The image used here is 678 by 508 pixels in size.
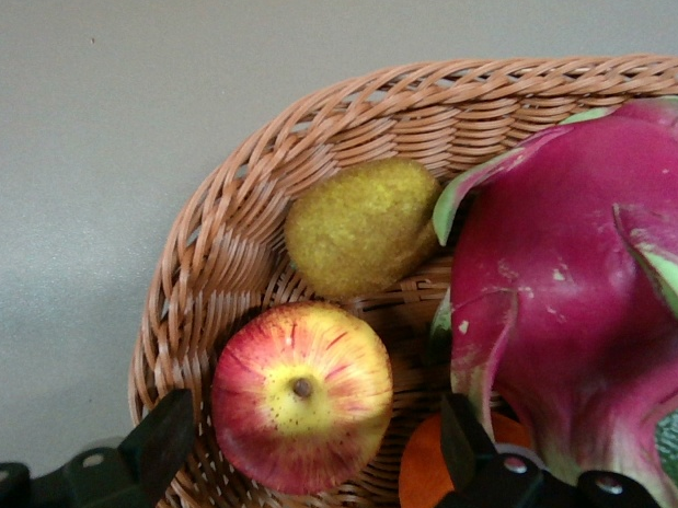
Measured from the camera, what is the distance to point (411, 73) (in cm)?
15.7

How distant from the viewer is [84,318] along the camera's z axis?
0.214 m

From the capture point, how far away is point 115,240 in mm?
214

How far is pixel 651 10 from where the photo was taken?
0.749 ft

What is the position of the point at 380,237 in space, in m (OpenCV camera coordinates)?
(0.015, -0.006, 0.157)

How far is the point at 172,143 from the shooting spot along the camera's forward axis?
21.4 centimetres

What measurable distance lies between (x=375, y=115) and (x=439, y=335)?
0.109m

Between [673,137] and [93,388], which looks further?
[93,388]

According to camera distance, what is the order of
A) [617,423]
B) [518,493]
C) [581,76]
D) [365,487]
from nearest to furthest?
1. [518,493]
2. [617,423]
3. [581,76]
4. [365,487]

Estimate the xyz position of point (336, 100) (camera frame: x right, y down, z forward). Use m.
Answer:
(-0.001, -0.056, 0.154)

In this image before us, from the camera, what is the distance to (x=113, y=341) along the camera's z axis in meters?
0.215

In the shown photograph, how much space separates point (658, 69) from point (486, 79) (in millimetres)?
66

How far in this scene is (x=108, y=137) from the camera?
0.212 metres

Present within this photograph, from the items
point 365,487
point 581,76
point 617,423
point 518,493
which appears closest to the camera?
point 518,493

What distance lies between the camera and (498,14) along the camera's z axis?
223 mm

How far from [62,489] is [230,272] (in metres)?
0.088

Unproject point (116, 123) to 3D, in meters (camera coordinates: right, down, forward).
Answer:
(-0.111, -0.065, 0.212)

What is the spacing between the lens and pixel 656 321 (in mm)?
119

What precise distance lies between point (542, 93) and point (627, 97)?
0.035 metres

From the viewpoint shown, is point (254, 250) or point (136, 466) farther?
point (254, 250)

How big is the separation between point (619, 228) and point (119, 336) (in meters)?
0.220

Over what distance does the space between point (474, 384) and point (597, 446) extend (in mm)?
38
